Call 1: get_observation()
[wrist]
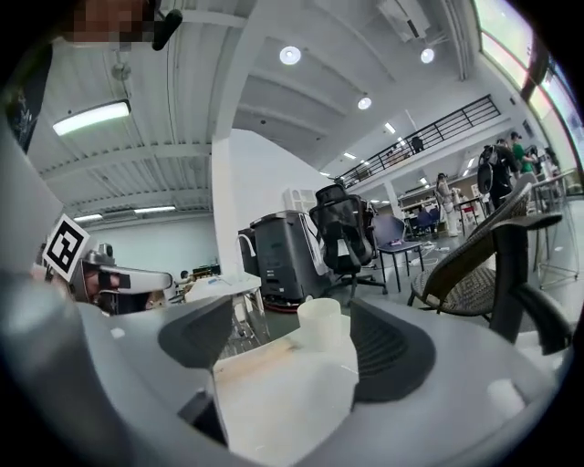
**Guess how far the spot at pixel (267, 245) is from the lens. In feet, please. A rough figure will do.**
about 5 ft

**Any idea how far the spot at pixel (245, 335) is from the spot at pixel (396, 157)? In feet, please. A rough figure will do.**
about 23 ft

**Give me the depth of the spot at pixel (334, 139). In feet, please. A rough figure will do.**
about 19 ft

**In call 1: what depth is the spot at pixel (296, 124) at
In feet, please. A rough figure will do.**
about 18 ft

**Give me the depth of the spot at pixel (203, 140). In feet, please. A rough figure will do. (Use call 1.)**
about 6 ft

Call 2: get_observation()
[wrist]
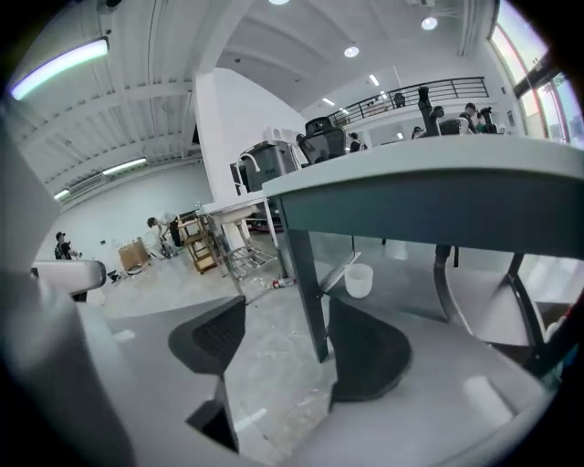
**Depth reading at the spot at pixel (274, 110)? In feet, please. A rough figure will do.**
about 9 ft

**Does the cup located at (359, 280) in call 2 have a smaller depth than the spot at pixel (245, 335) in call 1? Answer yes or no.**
yes

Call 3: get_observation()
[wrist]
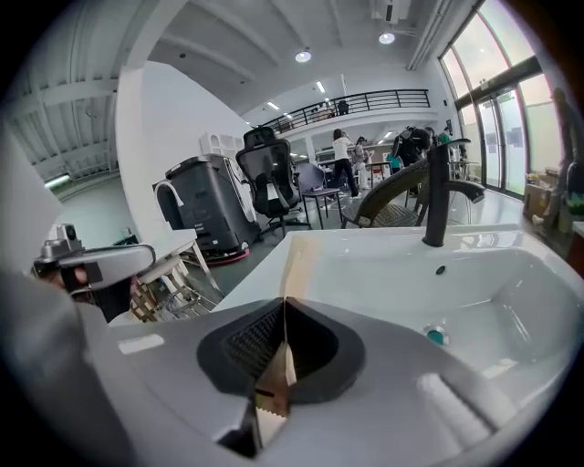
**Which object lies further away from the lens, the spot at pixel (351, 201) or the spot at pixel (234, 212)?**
the spot at pixel (351, 201)

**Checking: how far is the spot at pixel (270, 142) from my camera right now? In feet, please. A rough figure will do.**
about 4 ft

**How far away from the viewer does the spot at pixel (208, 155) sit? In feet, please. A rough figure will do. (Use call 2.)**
about 4 ft

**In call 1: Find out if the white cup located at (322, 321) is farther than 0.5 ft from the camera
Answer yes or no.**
yes

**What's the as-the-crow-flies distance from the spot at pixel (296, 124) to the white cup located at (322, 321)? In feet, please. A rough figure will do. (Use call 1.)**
about 23 ft

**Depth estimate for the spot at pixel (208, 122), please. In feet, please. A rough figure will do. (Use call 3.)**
about 7 ft

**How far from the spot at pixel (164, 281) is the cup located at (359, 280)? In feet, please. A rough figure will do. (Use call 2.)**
about 8 ft

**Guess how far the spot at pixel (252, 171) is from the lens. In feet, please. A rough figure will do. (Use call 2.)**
about 5 ft

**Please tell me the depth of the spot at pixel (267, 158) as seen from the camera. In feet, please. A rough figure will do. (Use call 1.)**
about 10 ft

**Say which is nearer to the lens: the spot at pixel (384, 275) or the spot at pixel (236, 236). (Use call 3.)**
the spot at pixel (384, 275)

